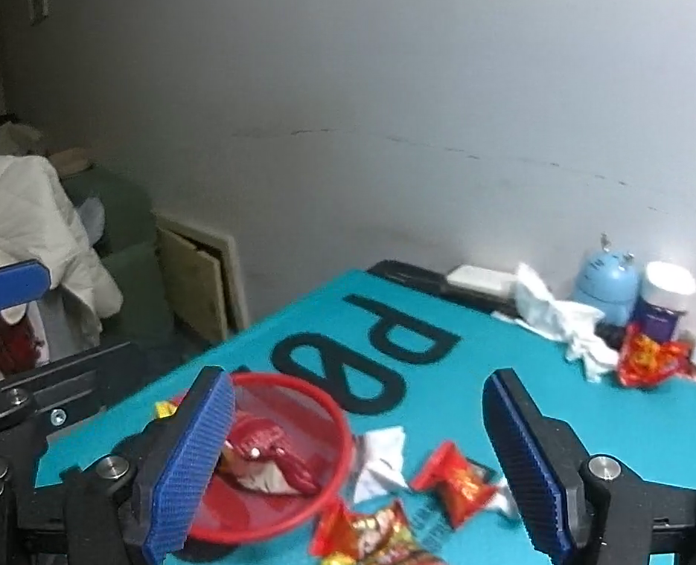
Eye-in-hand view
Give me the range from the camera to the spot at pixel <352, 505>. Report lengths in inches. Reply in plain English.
Along the camera's viewing axis, the spot at pixel <352, 505> is 14.0 inches out.
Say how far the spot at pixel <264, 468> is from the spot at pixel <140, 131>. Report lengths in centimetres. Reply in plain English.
The estimated distance from the spot at pixel <140, 131> to the spot at pixel <264, 468> is 112.3 centimetres.
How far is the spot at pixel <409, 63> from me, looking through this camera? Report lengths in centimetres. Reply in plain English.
Looking through the camera, the spot at pixel <409, 63> is about 60.2 centimetres away.
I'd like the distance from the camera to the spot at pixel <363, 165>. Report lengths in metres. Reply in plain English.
In camera coordinates, the spot at pixel <363, 165> has a depth of 0.731 metres.
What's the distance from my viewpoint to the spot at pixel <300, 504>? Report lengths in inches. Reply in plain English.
From the viewpoint of this photo, the spot at pixel <300, 504> is 14.0 inches away.
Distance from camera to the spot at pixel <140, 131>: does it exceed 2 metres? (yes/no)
No
